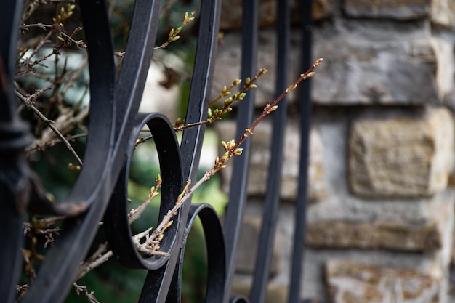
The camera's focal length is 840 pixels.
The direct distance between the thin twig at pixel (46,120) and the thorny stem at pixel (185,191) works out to 6 inches.
